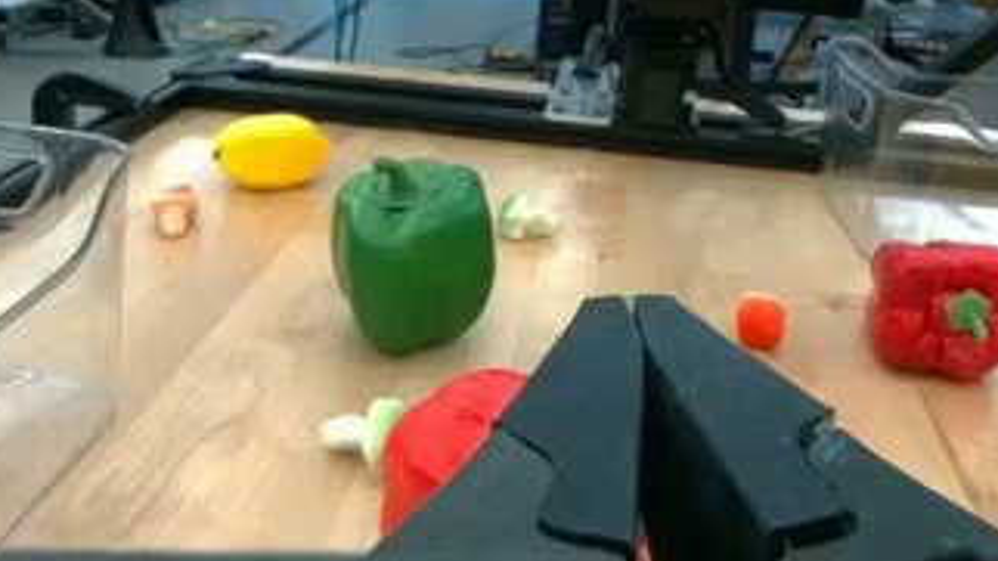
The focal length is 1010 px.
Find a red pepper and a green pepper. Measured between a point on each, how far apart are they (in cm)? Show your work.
Red pepper: at (943, 283), depth ~ 46.8 cm
Green pepper: at (413, 218), depth ~ 43.9 cm
Offset across the image ~ 24.6 cm
Depth offset = 46.8 - 43.9 = 2.9 cm
Total distance = sqrt(offset across the image**2 + depth offset**2) = sqrt(24.6**2 + 2.9**2) = 24.8 cm
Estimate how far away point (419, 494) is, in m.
0.289
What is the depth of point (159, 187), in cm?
62.5
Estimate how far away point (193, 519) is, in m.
0.351
